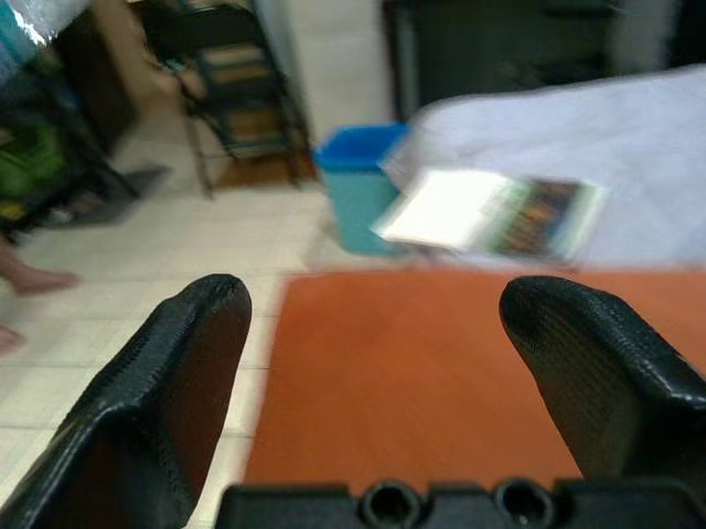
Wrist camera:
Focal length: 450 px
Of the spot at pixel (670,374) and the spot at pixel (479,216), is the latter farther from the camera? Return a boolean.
True
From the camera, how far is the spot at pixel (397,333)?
278 millimeters
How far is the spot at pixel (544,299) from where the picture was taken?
88 millimeters
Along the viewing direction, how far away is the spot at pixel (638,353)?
66 millimeters
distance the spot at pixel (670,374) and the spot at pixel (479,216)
582 millimeters
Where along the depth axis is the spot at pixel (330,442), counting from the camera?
237 millimeters
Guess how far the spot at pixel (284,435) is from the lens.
246 millimeters
